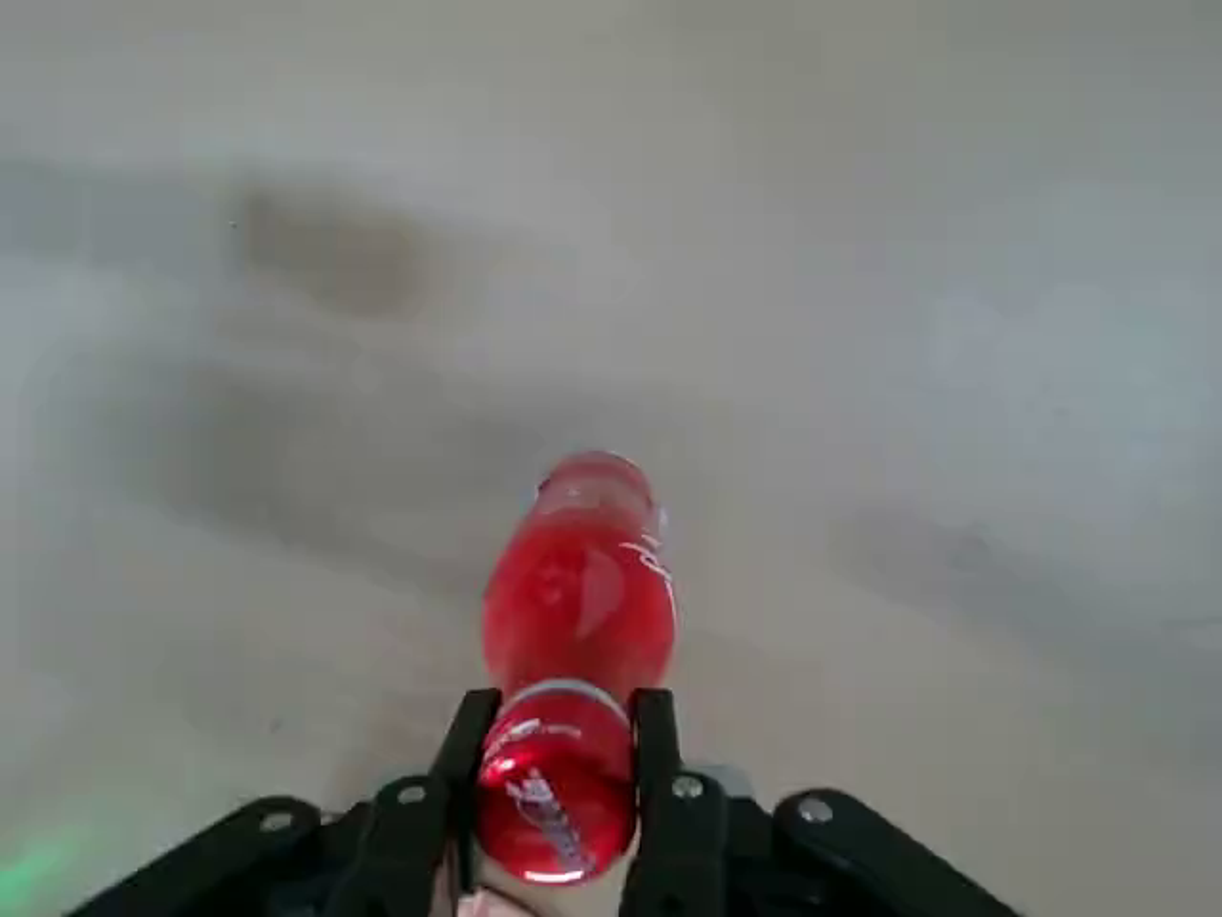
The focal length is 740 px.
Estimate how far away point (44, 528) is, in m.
0.614
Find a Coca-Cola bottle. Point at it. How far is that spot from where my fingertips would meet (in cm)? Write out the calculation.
Where the fingertips would meet: at (572, 721), depth ≈ 15.6 cm
Coca-Cola bottle: at (579, 621), depth ≈ 16.4 cm
Forward = object depth - fingertip depth = 16.4 - 15.6 = 0.8 cm
Right of the fingertips ≈ 0.1 cm
Down from the fingertips ≈ -1.9 cm
Total distance = sqrt(forward^2 + right^2 + down^2) = sqrt(0.8^2 + 0.1^2 + (-1.9)^2) = 2.1 cm
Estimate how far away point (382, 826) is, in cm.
10.1
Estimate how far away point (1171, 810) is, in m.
0.446
